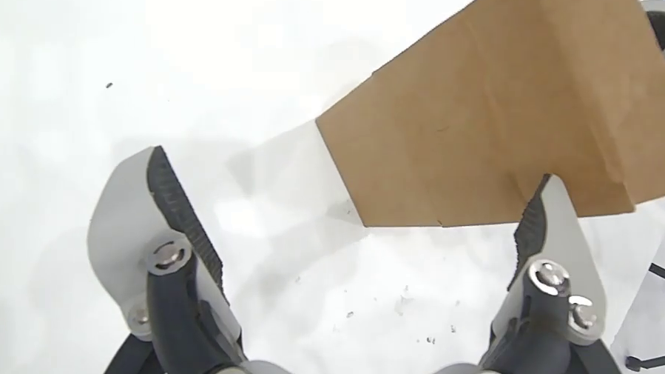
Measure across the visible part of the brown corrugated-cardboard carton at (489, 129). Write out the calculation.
Physical size ≈ 16.8 cm
Opposite edges: (349, 195), (659, 50)
Apparent size = √((659 − 349)² + (195 − 50)²) = 342 px
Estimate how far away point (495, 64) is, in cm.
11.7
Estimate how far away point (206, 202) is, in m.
0.20
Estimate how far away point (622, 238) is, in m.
0.37
